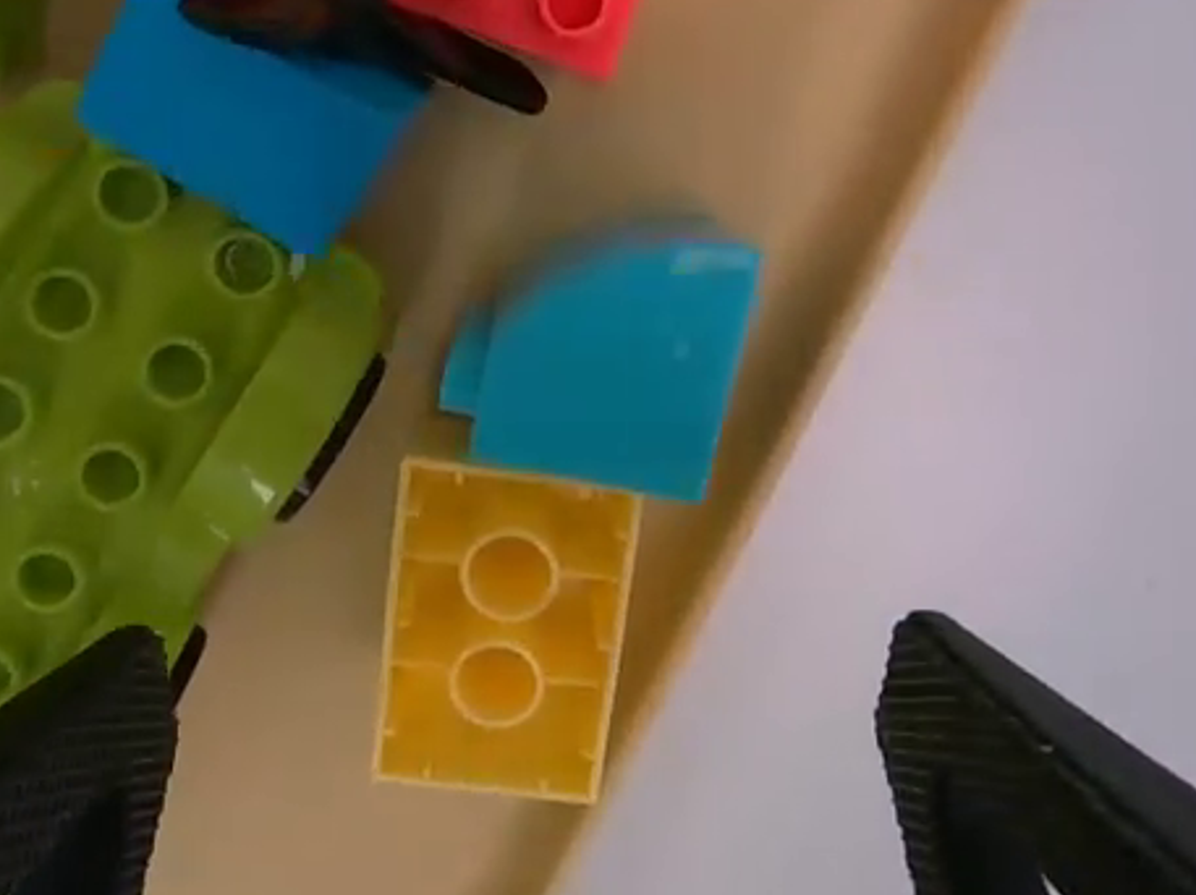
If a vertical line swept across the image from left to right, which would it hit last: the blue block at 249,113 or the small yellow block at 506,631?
the small yellow block

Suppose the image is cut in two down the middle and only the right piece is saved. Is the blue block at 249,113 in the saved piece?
no

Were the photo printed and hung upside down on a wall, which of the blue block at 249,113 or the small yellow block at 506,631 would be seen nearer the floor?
the blue block

